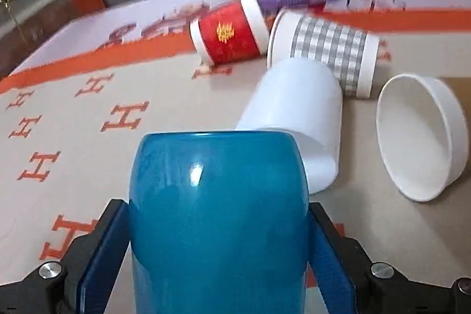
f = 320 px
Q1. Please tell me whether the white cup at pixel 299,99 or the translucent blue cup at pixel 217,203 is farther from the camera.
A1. The white cup

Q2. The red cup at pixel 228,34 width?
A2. Approximately 7.9 centimeters

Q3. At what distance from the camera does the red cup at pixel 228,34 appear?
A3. Approximately 31.6 centimeters

